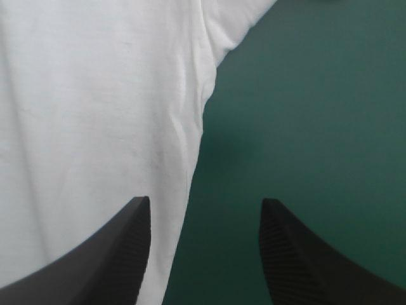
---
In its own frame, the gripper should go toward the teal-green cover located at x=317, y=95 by seven centimetres right and three centimetres up.
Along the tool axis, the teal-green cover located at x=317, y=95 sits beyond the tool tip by nine centimetres.
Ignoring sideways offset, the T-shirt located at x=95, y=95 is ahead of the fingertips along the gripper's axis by eight centimetres.
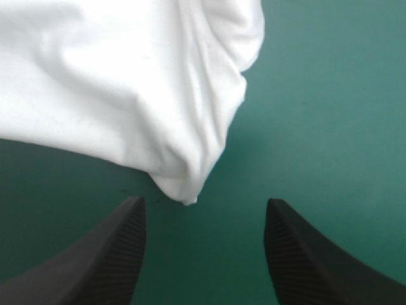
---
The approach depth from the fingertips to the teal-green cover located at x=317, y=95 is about seven centimetres.
